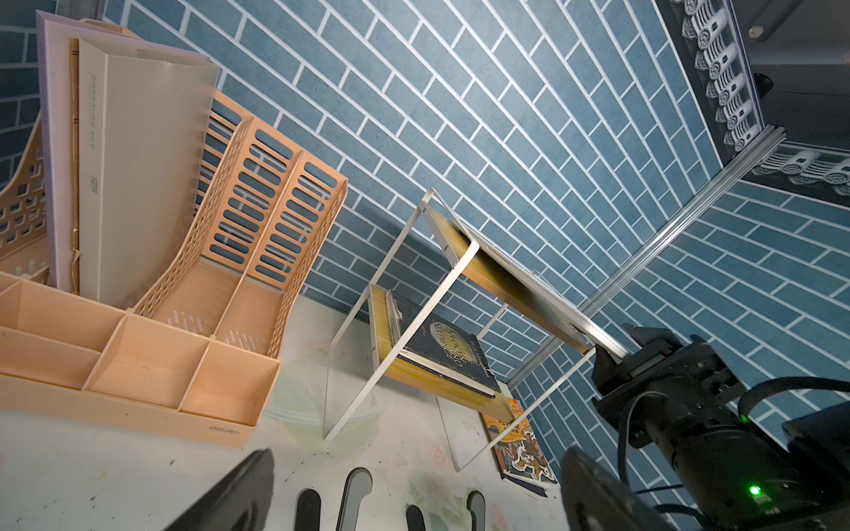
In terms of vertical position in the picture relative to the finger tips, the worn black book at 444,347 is further up.
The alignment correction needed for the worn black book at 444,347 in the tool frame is 4.3 cm right and 22.8 cm down.
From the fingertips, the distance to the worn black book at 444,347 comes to 39.9 cm.
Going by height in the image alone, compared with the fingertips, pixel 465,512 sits lower.
